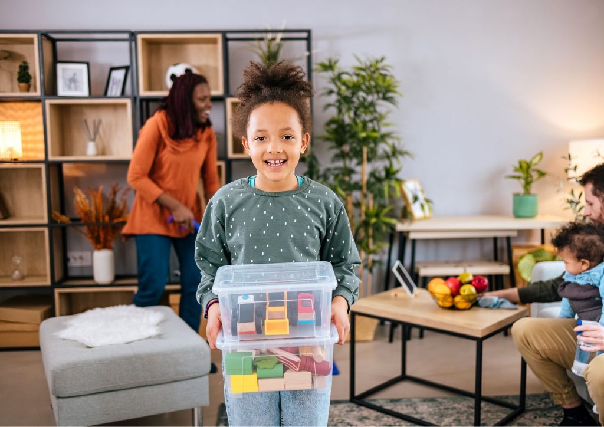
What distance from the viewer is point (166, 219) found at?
304cm

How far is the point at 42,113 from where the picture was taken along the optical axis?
11.4ft

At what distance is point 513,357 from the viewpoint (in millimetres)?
3312

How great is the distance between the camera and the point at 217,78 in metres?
3.81

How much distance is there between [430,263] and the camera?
12.5ft

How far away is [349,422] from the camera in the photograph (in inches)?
97.1

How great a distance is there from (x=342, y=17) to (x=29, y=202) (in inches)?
93.4

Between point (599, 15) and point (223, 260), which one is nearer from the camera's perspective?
point (223, 260)

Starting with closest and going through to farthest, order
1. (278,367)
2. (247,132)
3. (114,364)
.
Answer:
(278,367) < (247,132) < (114,364)

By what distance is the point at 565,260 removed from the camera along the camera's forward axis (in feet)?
7.34

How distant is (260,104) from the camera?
127 centimetres

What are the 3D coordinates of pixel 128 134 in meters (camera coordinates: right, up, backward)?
(-1.12, 0.51, -3.79)

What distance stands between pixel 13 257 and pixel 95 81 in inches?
48.1

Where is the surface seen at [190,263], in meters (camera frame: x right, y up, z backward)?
(-0.60, -0.27, -3.12)

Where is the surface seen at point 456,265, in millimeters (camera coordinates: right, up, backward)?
(981, -328, -3719)

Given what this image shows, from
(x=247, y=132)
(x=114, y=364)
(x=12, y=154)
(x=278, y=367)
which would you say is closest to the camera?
(x=278, y=367)

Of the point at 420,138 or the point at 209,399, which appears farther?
the point at 420,138

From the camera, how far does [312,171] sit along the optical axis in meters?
3.55

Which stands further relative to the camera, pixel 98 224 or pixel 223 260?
pixel 98 224

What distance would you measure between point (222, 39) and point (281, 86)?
2394mm

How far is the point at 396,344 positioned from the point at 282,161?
2592 mm

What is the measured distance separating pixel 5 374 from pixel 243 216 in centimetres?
244

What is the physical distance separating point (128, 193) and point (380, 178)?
165 centimetres
